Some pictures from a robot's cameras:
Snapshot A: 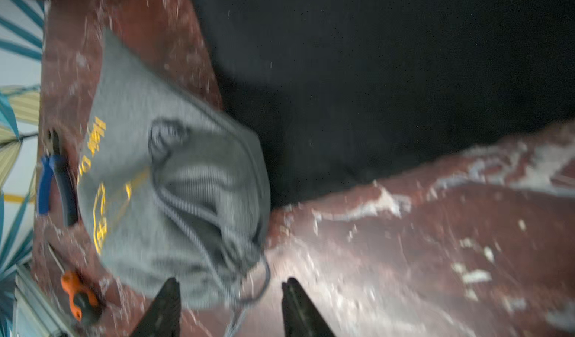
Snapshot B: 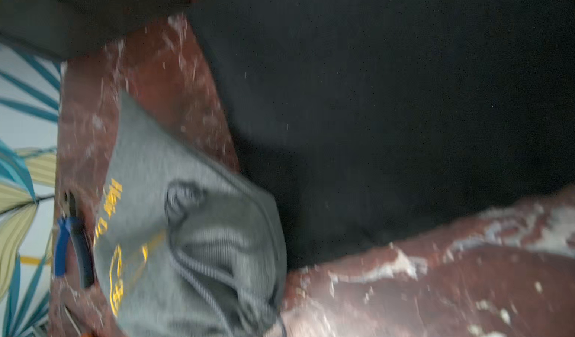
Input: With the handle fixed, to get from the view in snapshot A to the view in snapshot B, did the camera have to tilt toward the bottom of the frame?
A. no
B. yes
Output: A
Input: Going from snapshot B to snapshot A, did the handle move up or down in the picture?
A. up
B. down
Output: A
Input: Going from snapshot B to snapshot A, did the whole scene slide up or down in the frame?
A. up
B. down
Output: A
